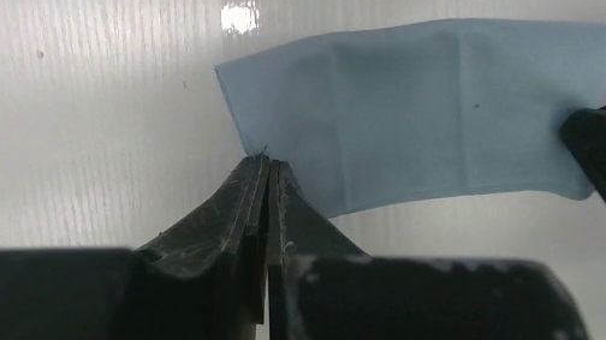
In the real world, how wide is the cloth? I need it in metres. -> To fit around the cloth, the fingers should spread 0.063 m.
Okay, and how long is the cloth? I need it in metres. -> Physically, the cloth is about 0.121 m in length.
the cloth or the table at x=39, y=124 nearer to camera -> Between the cloth and the table, the one more in the foreground is the cloth.
